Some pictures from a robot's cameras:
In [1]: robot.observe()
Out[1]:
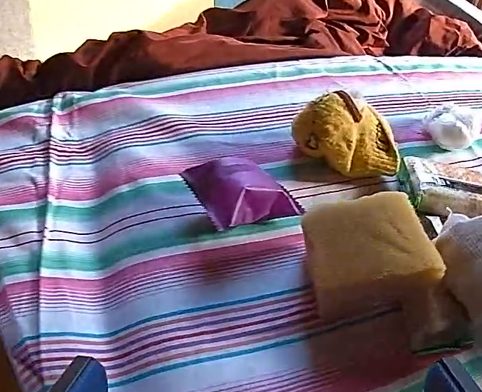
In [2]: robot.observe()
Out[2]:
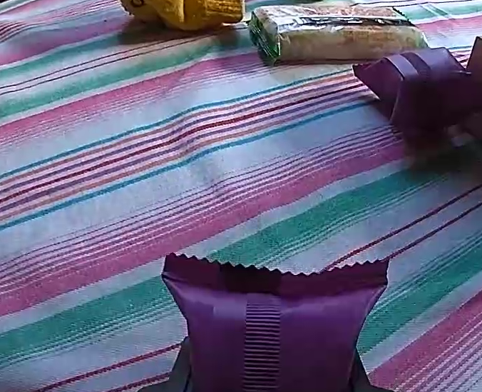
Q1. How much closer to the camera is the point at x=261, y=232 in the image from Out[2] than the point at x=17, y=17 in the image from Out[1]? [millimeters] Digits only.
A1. 596

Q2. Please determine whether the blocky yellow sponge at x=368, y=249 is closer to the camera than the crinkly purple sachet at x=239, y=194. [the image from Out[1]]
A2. Yes.

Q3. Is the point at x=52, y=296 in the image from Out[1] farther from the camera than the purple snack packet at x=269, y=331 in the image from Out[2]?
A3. Yes.

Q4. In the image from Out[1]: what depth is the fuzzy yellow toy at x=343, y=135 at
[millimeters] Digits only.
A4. 293

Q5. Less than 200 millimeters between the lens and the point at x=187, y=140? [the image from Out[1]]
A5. No.

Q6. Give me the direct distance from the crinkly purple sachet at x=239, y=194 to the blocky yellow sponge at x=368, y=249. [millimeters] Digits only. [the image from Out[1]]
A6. 81

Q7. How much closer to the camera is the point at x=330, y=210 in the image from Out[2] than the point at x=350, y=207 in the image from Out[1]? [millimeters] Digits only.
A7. 63

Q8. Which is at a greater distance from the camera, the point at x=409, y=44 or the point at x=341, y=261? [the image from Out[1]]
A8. point at x=409, y=44

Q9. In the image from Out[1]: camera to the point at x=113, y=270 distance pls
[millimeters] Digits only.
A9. 256

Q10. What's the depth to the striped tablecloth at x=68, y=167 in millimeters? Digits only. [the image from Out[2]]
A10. 178

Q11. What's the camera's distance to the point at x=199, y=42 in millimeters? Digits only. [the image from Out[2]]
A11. 253

